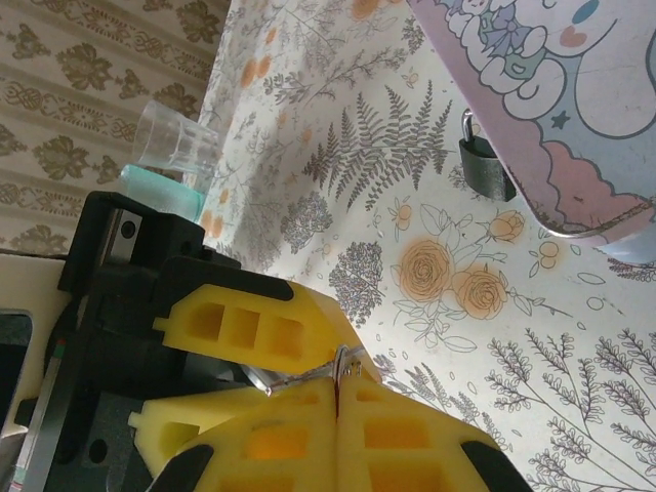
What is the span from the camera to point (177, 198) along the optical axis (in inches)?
20.87

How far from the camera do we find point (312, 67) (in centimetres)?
39.5

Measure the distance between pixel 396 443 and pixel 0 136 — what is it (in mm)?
703

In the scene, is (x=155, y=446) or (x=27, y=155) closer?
(x=155, y=446)

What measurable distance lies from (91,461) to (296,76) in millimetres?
386

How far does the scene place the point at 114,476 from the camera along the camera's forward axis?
4.33 inches

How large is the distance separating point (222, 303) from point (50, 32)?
2.160ft

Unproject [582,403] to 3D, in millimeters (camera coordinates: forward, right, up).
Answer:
(173, 110, -69)

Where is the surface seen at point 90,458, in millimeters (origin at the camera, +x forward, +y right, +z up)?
(114, -69, -61)

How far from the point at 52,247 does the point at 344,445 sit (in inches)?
28.01

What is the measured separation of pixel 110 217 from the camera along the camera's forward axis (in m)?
0.133

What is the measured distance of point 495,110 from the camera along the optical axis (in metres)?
0.148

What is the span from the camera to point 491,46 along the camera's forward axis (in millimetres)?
155

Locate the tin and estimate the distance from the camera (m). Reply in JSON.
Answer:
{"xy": [559, 103], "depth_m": 0.131}

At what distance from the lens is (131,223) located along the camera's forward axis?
0.453 feet

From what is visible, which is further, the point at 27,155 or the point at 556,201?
the point at 27,155

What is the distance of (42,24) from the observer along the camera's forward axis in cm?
55.4

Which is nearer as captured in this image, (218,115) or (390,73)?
(390,73)
